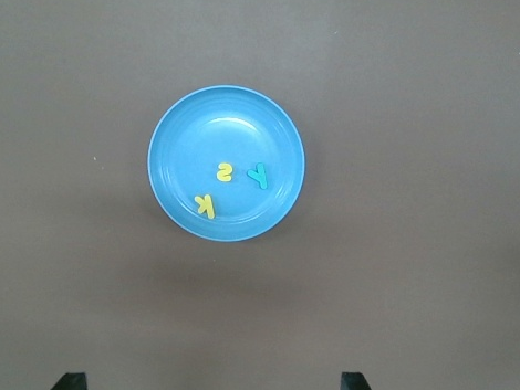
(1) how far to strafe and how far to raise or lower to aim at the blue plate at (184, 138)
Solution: Left 6.5 cm and up 13.2 cm.
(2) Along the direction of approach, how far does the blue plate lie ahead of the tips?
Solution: 39.7 cm.
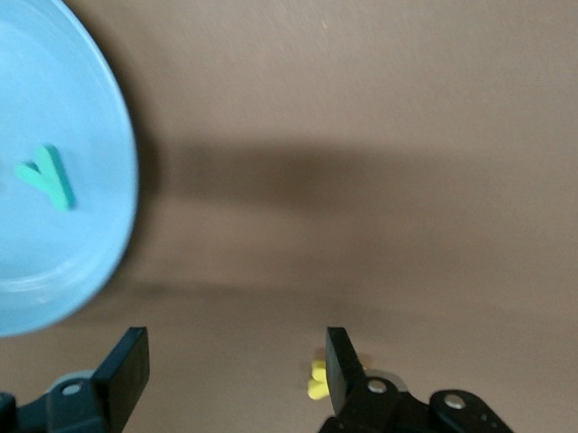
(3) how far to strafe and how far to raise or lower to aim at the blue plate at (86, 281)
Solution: Left 8.1 cm and up 1.3 cm.
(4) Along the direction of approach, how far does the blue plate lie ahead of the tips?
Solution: 4.0 cm.
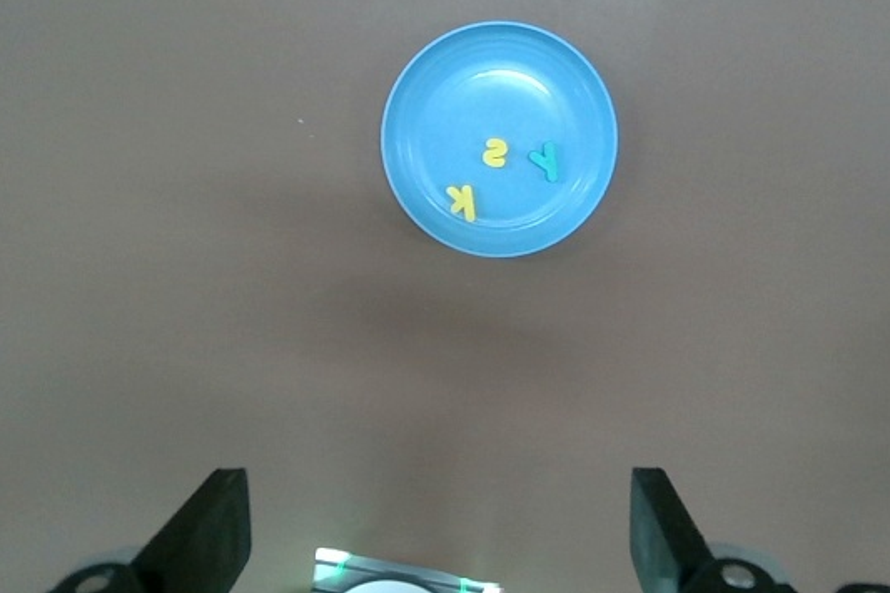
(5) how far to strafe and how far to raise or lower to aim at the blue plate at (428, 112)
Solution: Left 3.7 cm and up 13.4 cm.
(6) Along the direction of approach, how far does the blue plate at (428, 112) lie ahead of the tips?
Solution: 40.2 cm.
